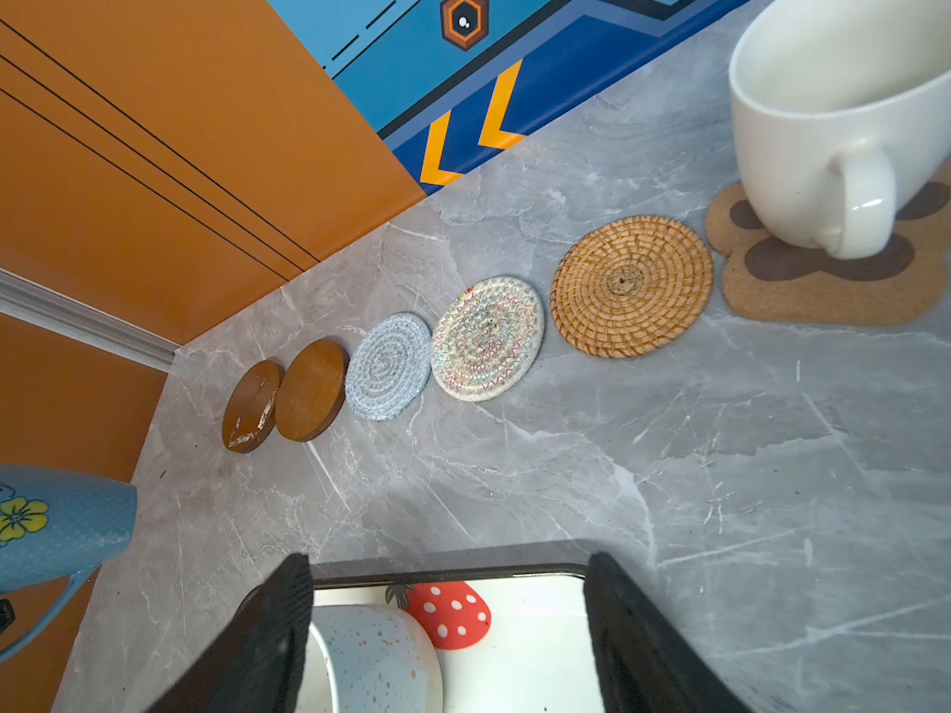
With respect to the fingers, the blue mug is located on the left.
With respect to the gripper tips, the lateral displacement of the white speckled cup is four centimetres left.
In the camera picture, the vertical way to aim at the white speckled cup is down.
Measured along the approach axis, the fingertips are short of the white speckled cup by five centimetres.
